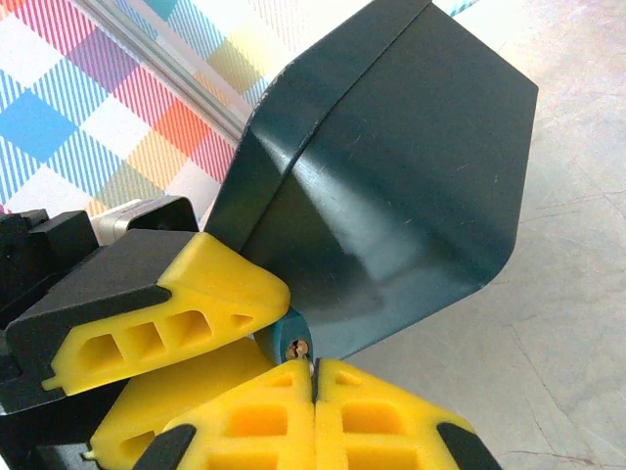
> depth check: the surface at [295, 43] vs the surface at [149, 291], which is farther
A. the surface at [149, 291] B. the surface at [295, 43]
B
> Is it the case that the surface at [427, 396] is closer to the camera than the surface at [339, 305]?
A. No B. Yes
A
> How far off is the surface at [341, 74] from whoever took this picture?
A. 0.104 metres B. 0.438 metres C. 0.213 metres
A
